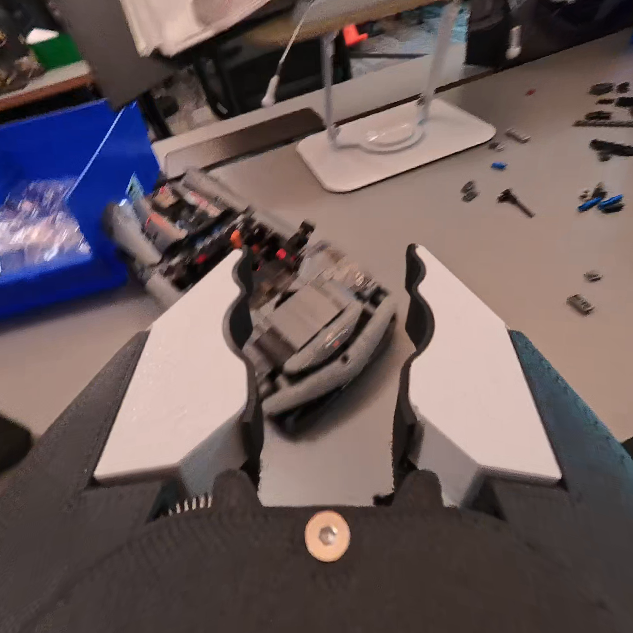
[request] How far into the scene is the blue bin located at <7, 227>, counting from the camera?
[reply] roughly 43.3 cm
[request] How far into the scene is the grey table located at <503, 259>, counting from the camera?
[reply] roughly 29.9 cm
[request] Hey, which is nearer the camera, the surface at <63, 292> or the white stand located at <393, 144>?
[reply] the surface at <63, 292>
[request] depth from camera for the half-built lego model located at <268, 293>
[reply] roughly 26.8 cm
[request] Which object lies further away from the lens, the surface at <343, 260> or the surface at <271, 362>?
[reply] the surface at <343, 260>
